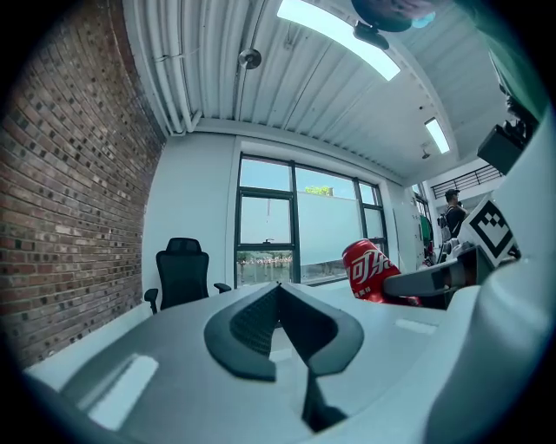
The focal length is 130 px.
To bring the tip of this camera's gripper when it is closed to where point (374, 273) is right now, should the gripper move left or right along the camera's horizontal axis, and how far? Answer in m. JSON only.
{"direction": "right", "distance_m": 0.124}

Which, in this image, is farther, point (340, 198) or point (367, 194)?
point (367, 194)

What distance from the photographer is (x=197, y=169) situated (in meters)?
1.500

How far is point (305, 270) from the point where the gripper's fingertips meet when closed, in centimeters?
207.7

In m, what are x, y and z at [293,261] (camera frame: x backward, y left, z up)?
(-1.953, -0.255, -0.636)

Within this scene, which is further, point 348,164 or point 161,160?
point 348,164

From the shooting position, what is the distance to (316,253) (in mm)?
2097

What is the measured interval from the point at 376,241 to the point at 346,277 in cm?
125.8

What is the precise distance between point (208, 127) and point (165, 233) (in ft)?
5.059

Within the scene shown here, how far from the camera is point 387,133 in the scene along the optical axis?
5.572 feet

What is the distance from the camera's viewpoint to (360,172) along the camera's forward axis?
2.516 metres

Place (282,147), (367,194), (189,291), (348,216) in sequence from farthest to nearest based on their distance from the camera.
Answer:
(367,194)
(348,216)
(282,147)
(189,291)

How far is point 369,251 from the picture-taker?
160mm

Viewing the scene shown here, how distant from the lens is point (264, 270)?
1.829 m

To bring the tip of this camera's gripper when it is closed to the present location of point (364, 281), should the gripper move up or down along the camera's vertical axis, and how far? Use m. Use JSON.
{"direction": "down", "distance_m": 0.030}

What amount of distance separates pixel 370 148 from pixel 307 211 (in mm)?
1933

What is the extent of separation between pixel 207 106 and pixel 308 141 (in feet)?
5.501

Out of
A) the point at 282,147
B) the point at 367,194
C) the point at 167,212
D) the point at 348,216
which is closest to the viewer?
the point at 167,212

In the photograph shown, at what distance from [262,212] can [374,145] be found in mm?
2572

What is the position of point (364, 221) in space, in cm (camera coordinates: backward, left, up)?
(-254.7, -191.2, -2.9)

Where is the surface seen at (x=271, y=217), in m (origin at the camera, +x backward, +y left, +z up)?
(-1.996, 0.079, 0.047)

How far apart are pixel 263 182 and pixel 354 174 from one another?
6.939ft

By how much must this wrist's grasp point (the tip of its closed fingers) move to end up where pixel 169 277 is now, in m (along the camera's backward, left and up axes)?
(-0.840, 0.984, -0.469)

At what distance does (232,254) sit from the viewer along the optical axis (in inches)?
57.04

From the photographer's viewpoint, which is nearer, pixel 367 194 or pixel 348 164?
pixel 348 164

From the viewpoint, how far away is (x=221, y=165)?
1620mm

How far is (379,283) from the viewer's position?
138 mm
